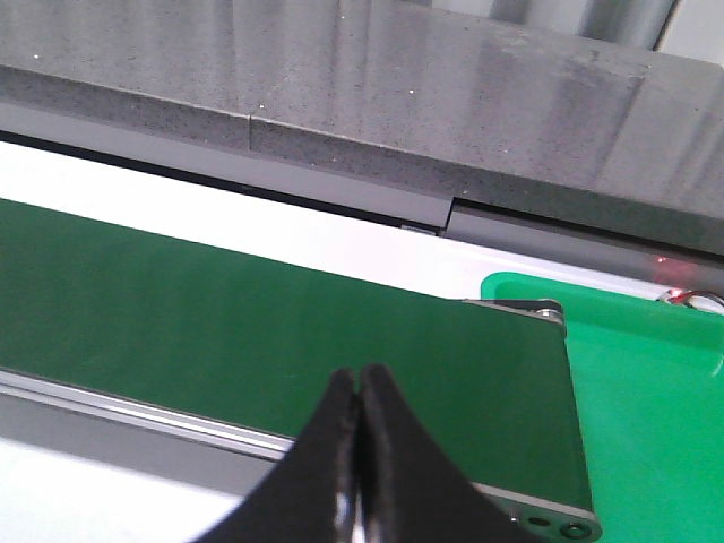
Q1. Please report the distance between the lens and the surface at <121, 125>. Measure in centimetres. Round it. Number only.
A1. 59

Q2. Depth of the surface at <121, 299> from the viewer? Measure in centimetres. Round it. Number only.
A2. 37

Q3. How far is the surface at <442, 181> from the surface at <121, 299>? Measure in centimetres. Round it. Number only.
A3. 33

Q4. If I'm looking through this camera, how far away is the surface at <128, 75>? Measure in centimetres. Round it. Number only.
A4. 59

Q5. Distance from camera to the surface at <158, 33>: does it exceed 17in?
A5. yes

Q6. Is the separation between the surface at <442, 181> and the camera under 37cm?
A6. no

